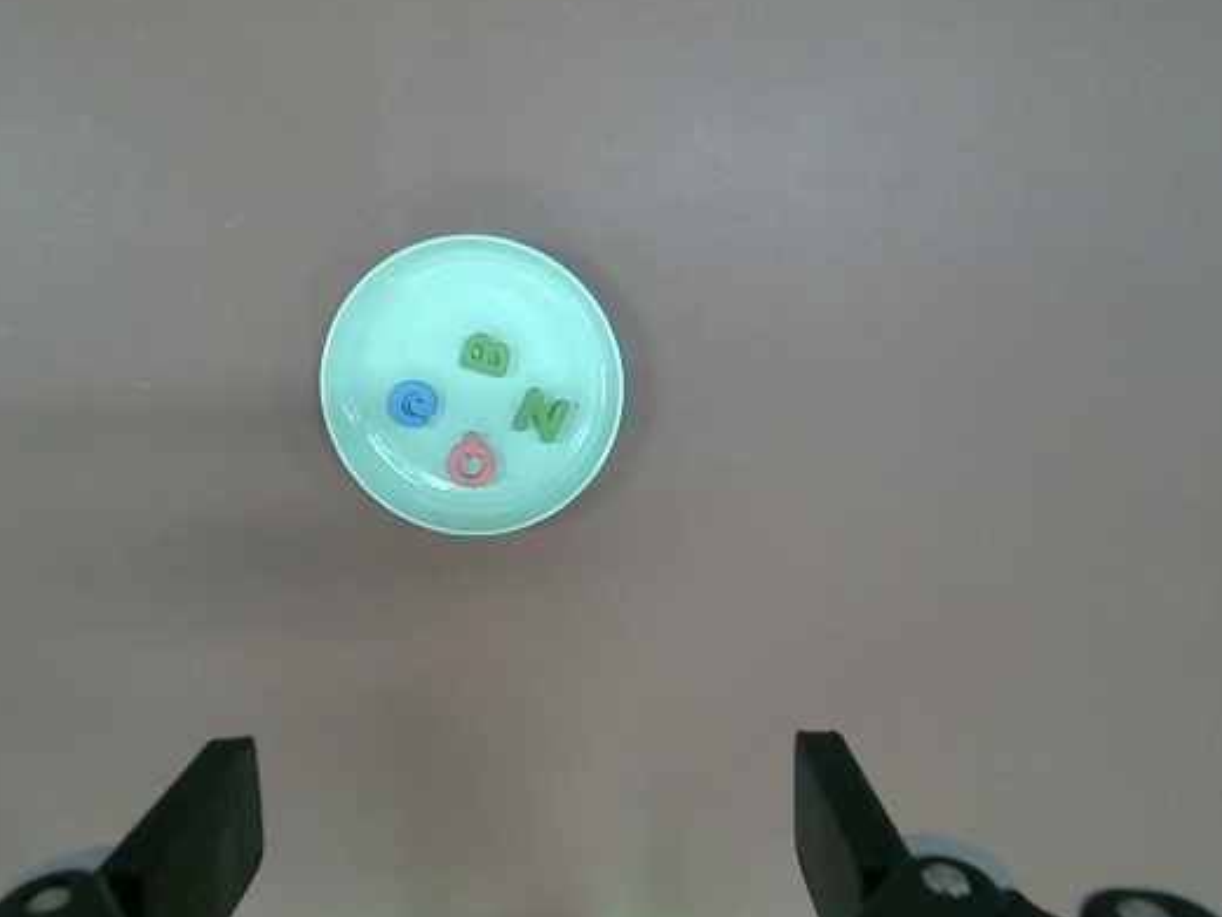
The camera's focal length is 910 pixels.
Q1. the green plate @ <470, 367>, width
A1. approximately 197 mm

